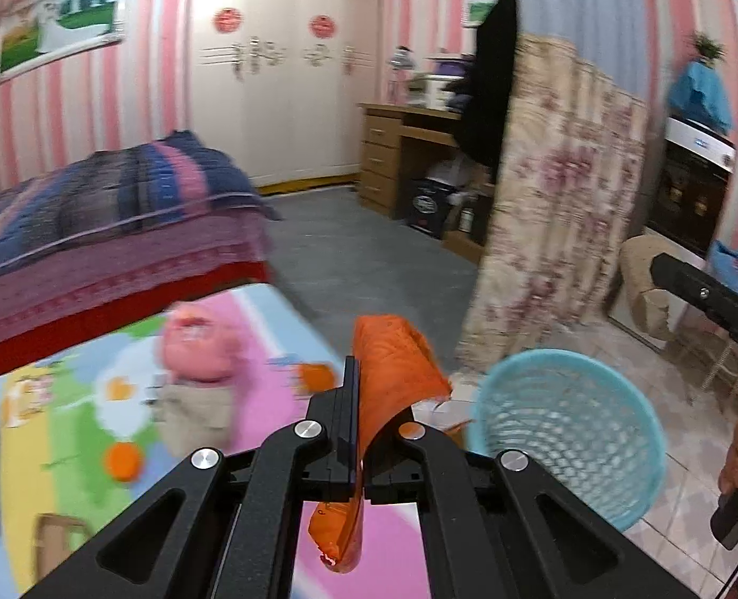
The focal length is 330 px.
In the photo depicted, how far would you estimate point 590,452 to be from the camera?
0.348 metres

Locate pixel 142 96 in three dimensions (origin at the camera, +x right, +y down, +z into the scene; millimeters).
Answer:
(-1822, -1620, 1796)

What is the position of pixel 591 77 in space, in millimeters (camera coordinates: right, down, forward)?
(549, -528, 520)

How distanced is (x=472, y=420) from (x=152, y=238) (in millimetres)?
967

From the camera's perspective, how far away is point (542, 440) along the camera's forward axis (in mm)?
419

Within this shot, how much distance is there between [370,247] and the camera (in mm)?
1732

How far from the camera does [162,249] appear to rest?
2.815 feet

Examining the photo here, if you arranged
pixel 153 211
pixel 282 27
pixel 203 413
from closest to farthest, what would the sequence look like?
pixel 203 413
pixel 153 211
pixel 282 27

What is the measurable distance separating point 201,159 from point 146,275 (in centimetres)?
49.8

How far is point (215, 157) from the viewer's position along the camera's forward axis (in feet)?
3.748

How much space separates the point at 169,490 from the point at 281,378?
281 mm

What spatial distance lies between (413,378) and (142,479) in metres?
0.277

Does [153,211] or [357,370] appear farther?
[153,211]

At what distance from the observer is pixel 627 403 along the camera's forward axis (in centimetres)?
30.5

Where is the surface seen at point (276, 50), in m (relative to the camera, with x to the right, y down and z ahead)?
(-0.657, -1.786, 1.790)

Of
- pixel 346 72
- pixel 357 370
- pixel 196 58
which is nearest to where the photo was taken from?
pixel 357 370

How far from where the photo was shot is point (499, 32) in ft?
2.744

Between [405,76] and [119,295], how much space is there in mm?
2289

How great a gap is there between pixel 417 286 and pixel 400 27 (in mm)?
2218

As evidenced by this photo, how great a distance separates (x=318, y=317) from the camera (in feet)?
4.004

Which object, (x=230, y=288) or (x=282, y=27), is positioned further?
(x=282, y=27)

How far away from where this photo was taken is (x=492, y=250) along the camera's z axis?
75.5cm

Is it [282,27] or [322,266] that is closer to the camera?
[322,266]
